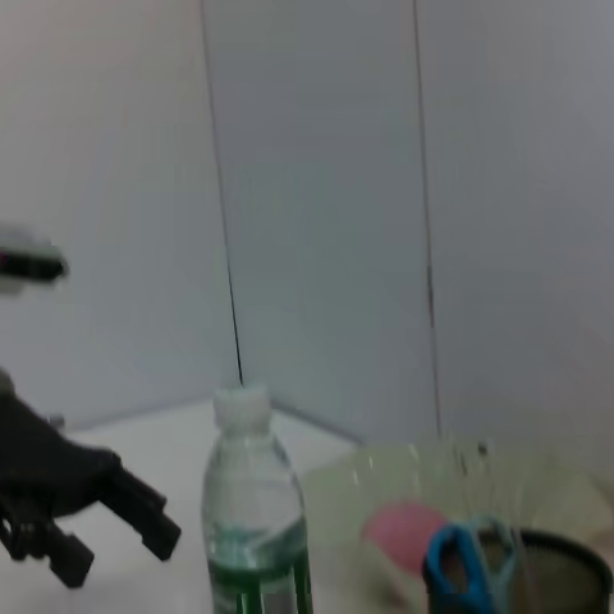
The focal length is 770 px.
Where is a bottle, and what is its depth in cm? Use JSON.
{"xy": [255, 525], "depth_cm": 42.6}
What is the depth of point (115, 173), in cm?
93.5
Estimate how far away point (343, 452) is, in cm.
81.2
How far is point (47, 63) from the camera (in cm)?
88.3
